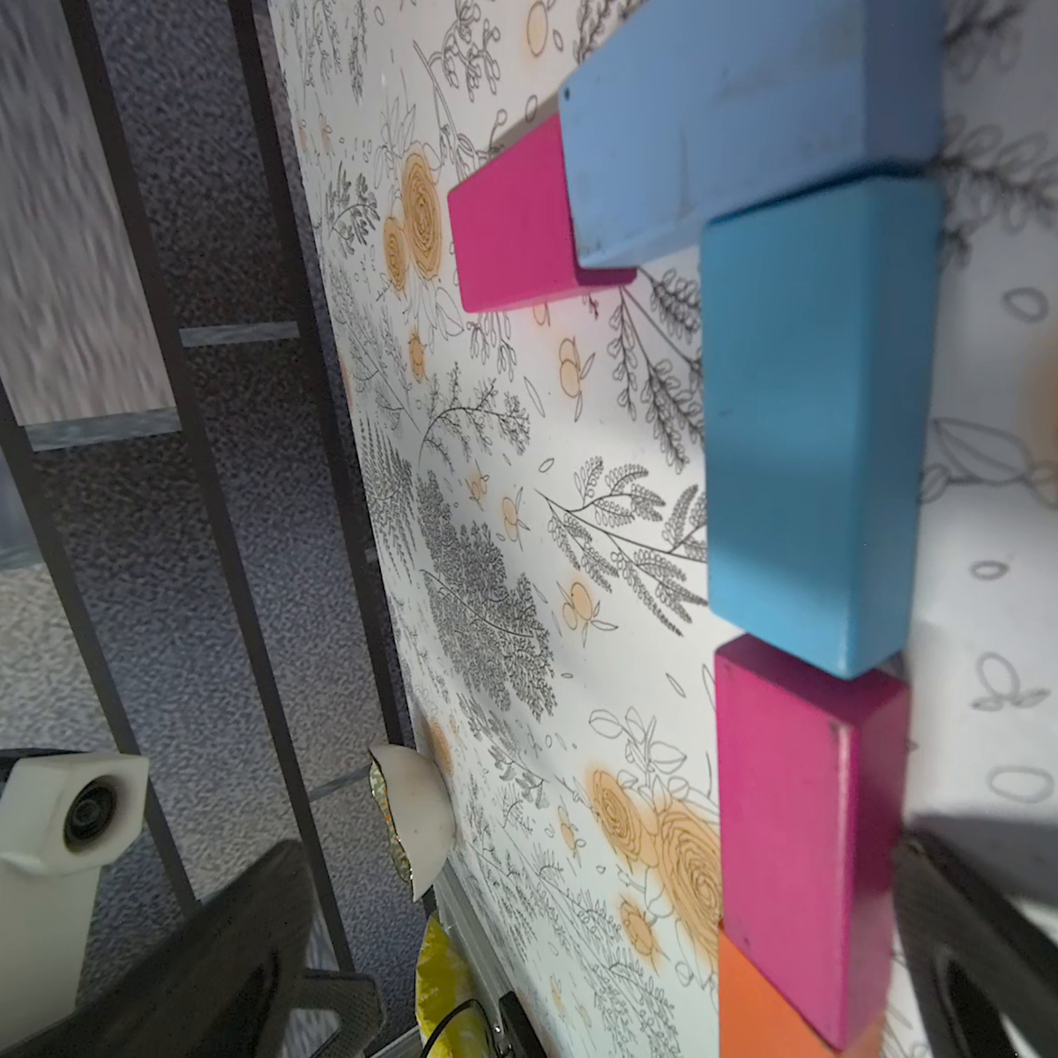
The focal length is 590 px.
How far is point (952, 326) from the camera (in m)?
0.077
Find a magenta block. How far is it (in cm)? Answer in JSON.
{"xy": [809, 729], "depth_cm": 9.3}
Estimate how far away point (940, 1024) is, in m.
0.087
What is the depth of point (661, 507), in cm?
13.6
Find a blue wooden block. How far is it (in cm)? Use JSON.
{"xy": [821, 266], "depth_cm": 7.5}
